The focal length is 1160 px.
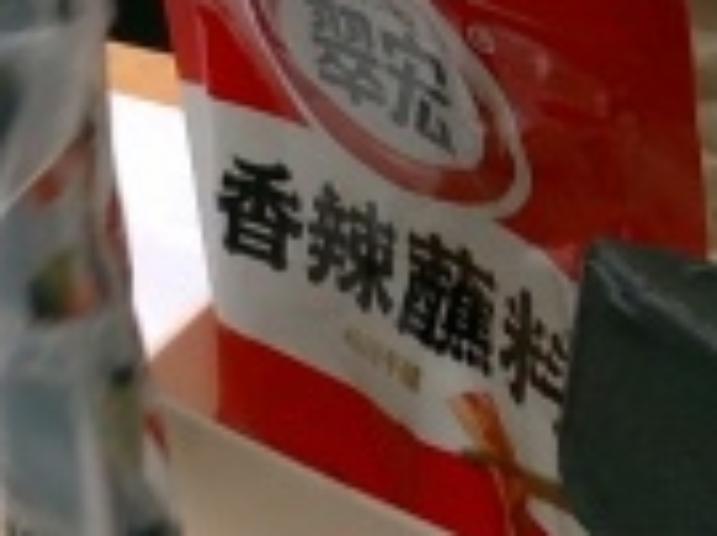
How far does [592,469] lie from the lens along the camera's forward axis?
10.2cm

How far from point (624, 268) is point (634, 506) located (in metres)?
0.019

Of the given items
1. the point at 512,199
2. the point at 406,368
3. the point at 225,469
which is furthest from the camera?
the point at 225,469

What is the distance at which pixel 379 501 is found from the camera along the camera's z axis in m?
0.272

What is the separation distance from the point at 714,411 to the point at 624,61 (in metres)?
0.103

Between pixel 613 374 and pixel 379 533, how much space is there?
18.3cm

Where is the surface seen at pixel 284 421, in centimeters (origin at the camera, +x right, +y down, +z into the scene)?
(-2.0, 3.9, 30.0)

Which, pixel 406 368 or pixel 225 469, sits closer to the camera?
pixel 406 368

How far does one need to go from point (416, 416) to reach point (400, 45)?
9.2 centimetres

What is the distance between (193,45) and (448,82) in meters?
0.080

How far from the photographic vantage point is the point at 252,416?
30.8cm

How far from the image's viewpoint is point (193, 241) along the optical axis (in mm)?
441

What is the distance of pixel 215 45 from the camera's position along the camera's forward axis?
0.261 m

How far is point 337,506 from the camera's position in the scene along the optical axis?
0.907 feet

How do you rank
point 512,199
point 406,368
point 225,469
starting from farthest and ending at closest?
point 225,469
point 406,368
point 512,199

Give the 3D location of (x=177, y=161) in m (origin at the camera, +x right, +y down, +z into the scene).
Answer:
(-0.077, -0.045, 0.486)

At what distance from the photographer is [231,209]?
28.8 cm

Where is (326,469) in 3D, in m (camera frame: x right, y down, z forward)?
(-0.009, 0.050, 0.294)

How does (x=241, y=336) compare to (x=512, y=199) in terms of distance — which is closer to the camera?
(x=512, y=199)

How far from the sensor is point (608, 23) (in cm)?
17.8

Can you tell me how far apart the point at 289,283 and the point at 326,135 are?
0.154 feet

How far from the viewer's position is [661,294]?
0.310ft

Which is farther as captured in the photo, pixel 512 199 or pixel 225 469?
pixel 225 469
